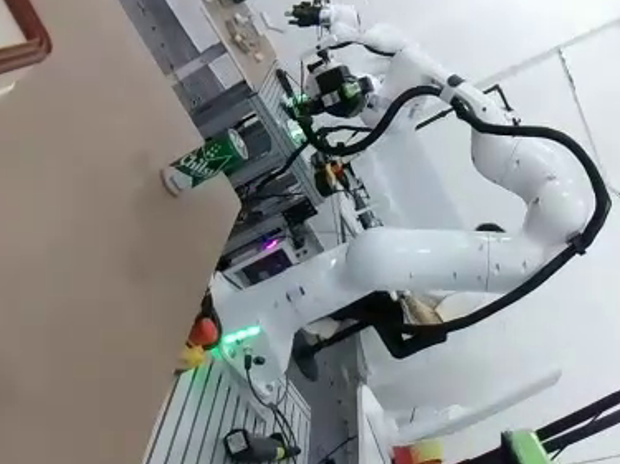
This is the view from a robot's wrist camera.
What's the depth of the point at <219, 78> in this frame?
Approx. 388.9 cm

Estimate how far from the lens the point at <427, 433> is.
Approx. 136.4 cm

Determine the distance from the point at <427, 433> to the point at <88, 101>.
Approx. 107.2 cm

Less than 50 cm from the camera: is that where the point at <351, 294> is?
No

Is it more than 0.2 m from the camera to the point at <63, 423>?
Yes

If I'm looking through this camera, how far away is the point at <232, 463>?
Approx. 94.4 cm

